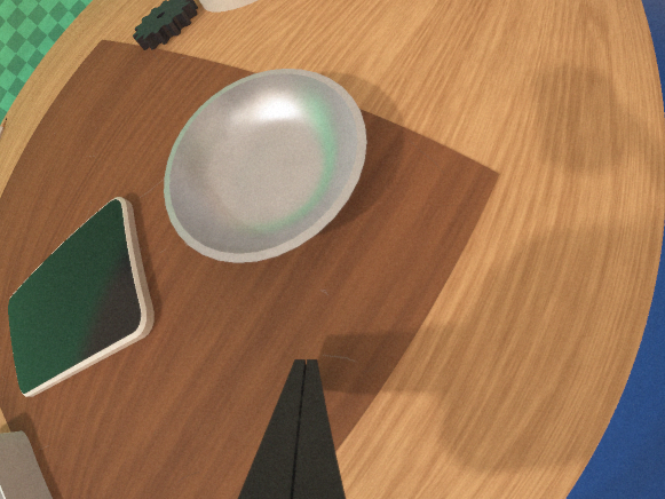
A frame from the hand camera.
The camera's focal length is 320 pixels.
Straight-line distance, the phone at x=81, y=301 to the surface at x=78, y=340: 0.020 m.
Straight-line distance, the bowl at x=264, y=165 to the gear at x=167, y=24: 0.157 m.
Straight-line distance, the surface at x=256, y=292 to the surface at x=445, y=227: 0.074 m.
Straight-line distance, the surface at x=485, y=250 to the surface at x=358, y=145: 0.059 m.
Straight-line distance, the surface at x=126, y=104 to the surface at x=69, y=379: 0.176 m.
